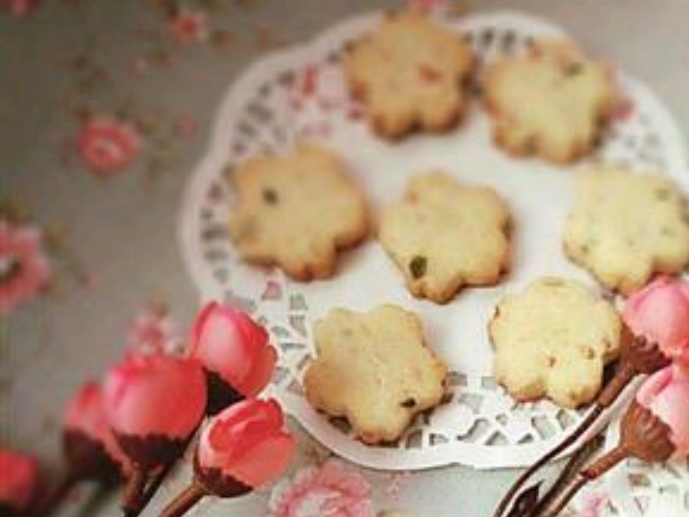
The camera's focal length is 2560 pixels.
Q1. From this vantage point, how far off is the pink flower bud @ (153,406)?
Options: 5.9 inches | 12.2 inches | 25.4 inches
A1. 25.4 inches

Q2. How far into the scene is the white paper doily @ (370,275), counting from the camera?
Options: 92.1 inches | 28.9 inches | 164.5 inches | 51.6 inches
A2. 28.9 inches

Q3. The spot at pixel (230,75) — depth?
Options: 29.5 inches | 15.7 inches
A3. 29.5 inches

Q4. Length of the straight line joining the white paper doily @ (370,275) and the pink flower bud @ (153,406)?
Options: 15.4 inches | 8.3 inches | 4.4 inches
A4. 4.4 inches

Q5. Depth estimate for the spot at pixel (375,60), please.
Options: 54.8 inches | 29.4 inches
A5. 29.4 inches

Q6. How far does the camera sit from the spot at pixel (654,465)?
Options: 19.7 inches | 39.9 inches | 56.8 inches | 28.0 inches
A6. 28.0 inches

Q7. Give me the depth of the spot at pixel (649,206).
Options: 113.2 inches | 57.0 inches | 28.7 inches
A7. 28.7 inches

